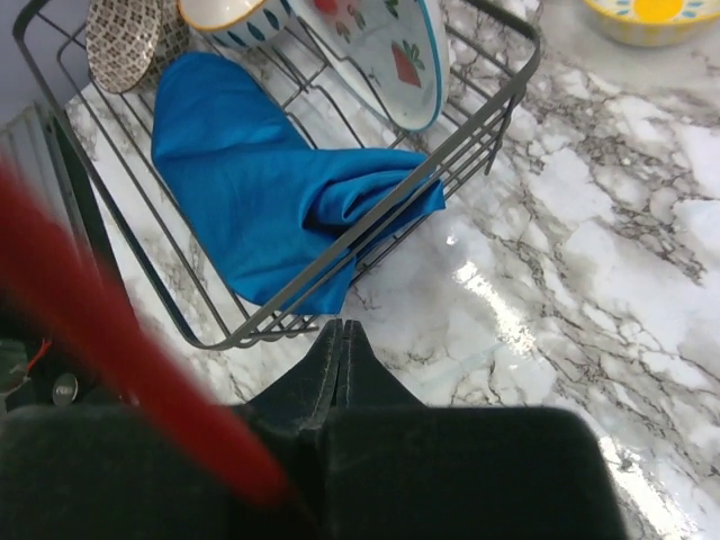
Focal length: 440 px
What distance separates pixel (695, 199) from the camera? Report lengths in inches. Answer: Roughly 11.1 inches
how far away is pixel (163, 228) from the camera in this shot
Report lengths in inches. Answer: Roughly 16.4 inches
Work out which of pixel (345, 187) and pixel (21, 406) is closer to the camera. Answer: Pixel (345, 187)
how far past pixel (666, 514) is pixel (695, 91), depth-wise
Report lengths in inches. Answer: Roughly 2.2 inches
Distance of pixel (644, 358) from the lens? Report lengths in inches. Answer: Roughly 10.5 inches
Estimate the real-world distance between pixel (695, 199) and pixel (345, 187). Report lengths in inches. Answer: Roughly 9.1 inches
